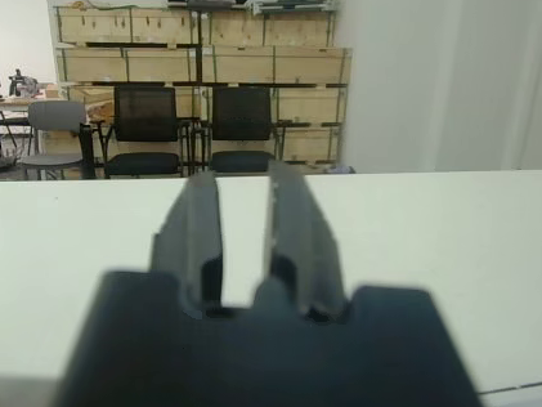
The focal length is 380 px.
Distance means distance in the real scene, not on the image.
dist the point at [520, 63] to the point at [158, 111]:
2.44 m
camera proximity the point at [386, 222] vs the point at [326, 129]:
the point at [386, 222]
further back: the point at [493, 193] or the point at [467, 287]:
the point at [493, 193]
3D dist the point at [326, 129] to the point at [493, 193]:
2.56 m
the point at [520, 63] depth estimate:
2.62 m
the point at [348, 23] z distance from camera:
2.87 m
the point at [158, 111] distance from lens:
2.67 m
